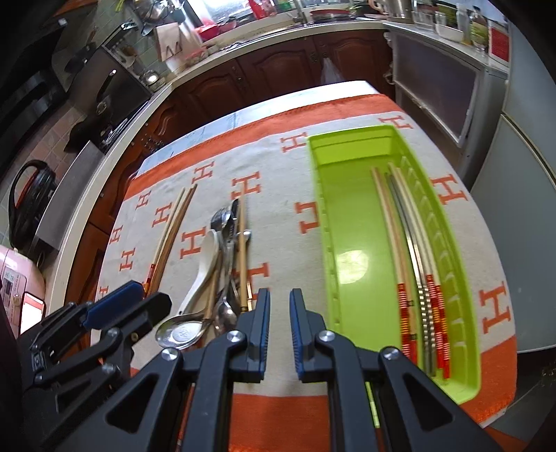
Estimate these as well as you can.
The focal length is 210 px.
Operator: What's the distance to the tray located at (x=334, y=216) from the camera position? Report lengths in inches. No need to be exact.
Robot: 9 inches
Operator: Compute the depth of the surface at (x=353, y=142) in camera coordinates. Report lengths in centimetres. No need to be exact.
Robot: 24 centimetres
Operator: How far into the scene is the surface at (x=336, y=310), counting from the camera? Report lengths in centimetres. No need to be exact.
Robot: 16 centimetres
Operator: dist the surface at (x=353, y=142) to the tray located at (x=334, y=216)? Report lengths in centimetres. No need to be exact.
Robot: 10 centimetres
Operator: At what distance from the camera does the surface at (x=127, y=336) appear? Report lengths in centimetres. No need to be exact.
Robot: 9 centimetres
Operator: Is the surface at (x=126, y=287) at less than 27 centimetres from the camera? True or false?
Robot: true
